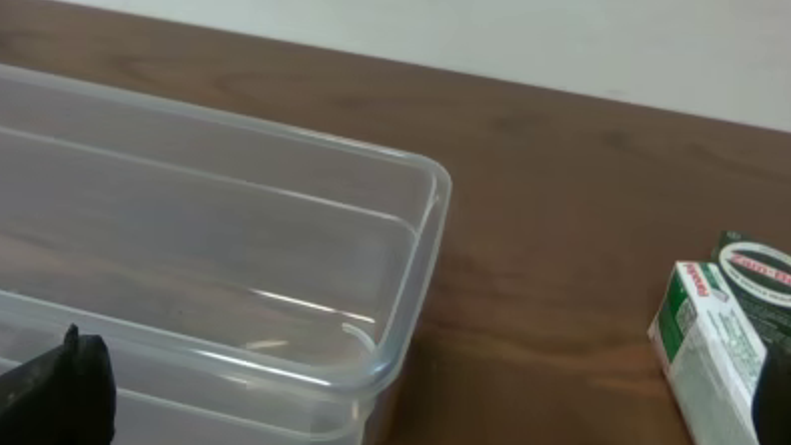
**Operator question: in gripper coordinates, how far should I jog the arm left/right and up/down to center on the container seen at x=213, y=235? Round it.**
Shift 11 centimetres to the left and 10 centimetres down.

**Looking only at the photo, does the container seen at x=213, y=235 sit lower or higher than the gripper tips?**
The container seen at x=213, y=235 is higher in the photo.

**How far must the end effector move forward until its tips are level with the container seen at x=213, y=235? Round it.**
21 centimetres from the fingertips.

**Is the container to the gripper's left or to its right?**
Going by the photo, left.

